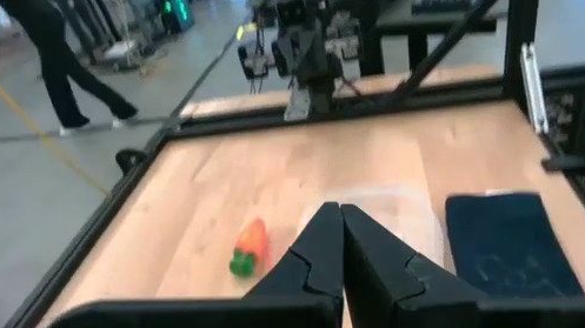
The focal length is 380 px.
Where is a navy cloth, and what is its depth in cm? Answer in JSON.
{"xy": [511, 261], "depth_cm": 42.8}
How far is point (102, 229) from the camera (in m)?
0.646
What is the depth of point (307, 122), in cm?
78.4
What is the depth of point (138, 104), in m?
3.208
